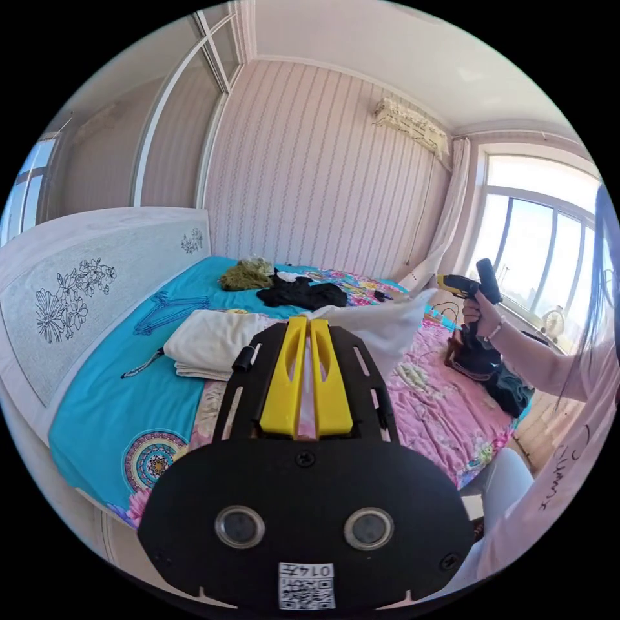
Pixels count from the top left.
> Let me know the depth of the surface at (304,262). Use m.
Close to 2.22 metres.
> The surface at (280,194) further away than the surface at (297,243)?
No.
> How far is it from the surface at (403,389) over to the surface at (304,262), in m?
Roughly 1.88 metres in a straight line.
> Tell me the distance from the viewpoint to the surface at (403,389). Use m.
I'd say 0.71 metres.
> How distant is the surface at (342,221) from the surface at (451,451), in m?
Roughly 2.31 metres in a straight line.
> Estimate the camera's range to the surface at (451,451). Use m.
It's roughly 0.44 metres from the lens.
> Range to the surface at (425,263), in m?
The surface at (425,263) sits about 2.28 metres away.
